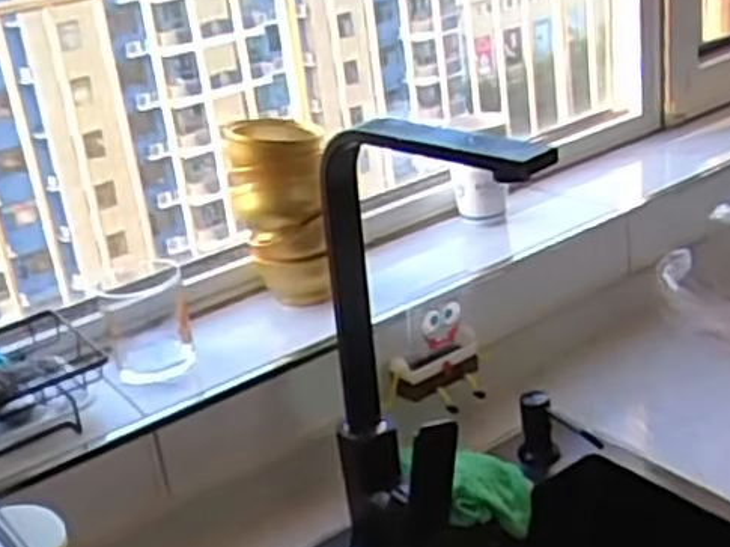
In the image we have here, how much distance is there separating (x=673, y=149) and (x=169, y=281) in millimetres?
637

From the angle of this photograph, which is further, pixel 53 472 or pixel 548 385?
pixel 548 385

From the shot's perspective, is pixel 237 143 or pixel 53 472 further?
pixel 237 143

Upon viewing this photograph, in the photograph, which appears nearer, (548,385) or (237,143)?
(237,143)

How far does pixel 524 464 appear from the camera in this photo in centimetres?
82.7

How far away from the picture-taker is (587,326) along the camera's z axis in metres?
0.973

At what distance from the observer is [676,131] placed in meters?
1.150

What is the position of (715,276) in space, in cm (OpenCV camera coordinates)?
(37.3, 0.3, 103.3)

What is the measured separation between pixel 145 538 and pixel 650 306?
56.5 cm

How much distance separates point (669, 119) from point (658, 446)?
46.4 cm

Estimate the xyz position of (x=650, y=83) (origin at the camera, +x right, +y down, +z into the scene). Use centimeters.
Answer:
(33.5, -22.3, 112.5)

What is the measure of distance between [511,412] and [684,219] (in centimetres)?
28.4

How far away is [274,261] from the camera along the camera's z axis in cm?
86.5

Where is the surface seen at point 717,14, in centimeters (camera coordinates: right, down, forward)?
(46.0, -34.0, 125.9)

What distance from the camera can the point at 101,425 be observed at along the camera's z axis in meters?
0.739

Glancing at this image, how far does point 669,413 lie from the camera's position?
88.7 centimetres

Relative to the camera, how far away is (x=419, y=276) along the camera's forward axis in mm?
1008

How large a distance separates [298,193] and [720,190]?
1.537 feet

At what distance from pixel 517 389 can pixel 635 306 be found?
0.168 meters

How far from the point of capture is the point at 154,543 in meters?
0.732

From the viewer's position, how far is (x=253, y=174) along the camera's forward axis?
2.718ft

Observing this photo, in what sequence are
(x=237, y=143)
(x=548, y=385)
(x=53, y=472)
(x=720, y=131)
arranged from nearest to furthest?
1. (x=53, y=472)
2. (x=237, y=143)
3. (x=548, y=385)
4. (x=720, y=131)

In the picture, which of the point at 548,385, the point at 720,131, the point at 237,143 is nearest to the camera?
the point at 237,143
